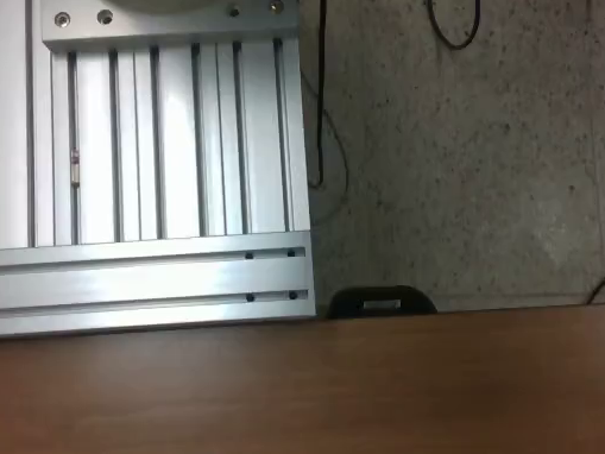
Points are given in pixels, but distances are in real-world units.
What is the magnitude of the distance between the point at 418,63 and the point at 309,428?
32.95 inches

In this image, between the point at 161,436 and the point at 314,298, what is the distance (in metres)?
0.165

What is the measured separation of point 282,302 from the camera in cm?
49.3

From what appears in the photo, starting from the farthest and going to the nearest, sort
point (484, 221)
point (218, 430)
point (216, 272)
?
point (484, 221), point (218, 430), point (216, 272)

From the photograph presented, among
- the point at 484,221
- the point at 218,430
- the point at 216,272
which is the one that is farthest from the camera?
the point at 484,221

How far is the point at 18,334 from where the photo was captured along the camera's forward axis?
1.634ft

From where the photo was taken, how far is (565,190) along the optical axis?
3.970 ft

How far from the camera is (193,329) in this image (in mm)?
555

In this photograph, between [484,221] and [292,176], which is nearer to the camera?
[292,176]

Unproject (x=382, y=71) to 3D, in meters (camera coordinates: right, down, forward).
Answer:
(0.135, -0.263, 1.237)

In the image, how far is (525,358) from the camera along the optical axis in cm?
55.3

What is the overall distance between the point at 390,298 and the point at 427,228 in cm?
40.9

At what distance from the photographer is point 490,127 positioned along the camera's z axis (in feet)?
4.017

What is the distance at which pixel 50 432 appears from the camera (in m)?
0.544

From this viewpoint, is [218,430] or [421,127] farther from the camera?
[421,127]

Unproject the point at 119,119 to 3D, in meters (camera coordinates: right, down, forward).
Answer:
(-0.129, -0.076, 0.509)

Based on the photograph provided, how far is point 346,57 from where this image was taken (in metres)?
1.240

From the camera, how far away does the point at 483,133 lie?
1.223 metres

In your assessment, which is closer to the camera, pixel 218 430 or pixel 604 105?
pixel 218 430

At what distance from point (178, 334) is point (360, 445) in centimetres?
16.0

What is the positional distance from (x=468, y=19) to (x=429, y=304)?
63.3 cm

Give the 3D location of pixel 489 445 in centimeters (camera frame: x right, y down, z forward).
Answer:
(13.7, 16.1, 54.5)

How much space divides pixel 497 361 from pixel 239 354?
0.636 ft
